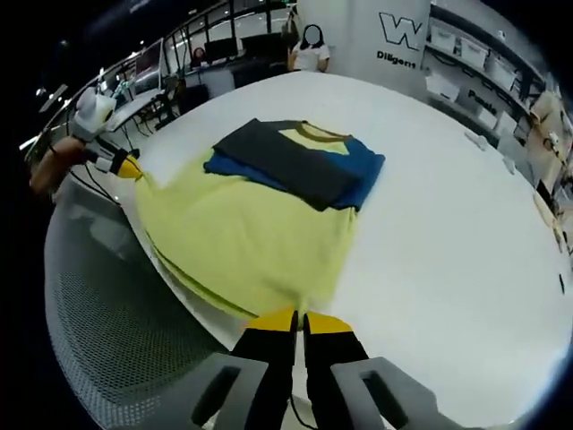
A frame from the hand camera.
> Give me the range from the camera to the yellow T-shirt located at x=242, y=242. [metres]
0.23 metres
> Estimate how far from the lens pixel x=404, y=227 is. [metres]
0.25 metres
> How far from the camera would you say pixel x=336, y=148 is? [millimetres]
346 millimetres
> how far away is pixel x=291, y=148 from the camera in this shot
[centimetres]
34 centimetres
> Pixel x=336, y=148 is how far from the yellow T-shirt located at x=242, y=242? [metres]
0.25 metres
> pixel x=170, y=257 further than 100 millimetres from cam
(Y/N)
Y
